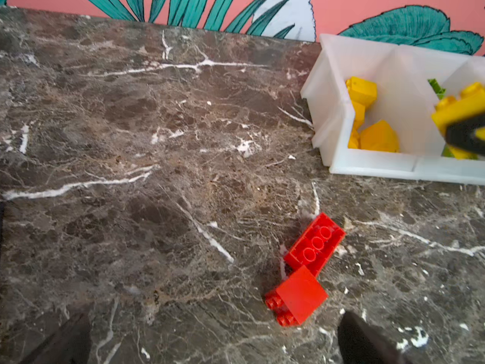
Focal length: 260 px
Would it be wrong to say the yellow lego seen at (379, 138) is in the left half of the picture?
a) no
b) yes
b
Would a small move of the gripper to the camera's left take it farther from the yellow lego seen at (379, 138)?
a) no
b) yes
b
